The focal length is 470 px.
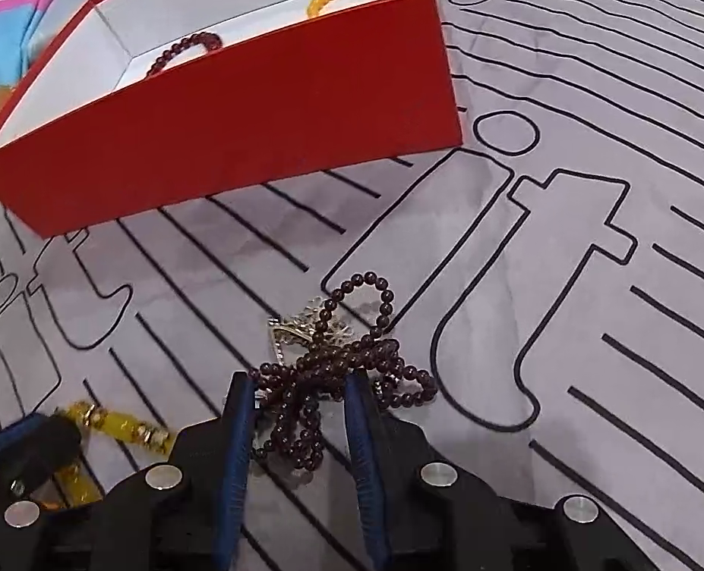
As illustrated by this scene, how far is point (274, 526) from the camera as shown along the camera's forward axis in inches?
4.87

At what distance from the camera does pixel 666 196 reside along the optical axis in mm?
136

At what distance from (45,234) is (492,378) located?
0.24 meters

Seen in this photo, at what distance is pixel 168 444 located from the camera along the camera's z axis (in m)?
0.14

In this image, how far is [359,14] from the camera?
0.12m

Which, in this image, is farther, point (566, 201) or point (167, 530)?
point (566, 201)

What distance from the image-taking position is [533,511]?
0.08 meters

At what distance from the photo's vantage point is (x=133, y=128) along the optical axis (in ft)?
0.52

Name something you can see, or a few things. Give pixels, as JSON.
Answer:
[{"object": "purple beads", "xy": [342, 361]}]

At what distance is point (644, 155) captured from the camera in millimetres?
146

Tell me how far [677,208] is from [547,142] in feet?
0.18

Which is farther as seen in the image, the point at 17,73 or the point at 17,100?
the point at 17,73

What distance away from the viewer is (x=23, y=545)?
0.173 ft

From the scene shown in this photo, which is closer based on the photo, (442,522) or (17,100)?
(442,522)

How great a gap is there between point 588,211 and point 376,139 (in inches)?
3.20

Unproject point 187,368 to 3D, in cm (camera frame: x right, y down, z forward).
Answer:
(-5.7, 3.0, 15.7)

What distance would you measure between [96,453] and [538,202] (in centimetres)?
18.2

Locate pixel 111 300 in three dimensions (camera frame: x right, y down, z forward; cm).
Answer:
(-10.3, 0.7, 18.3)
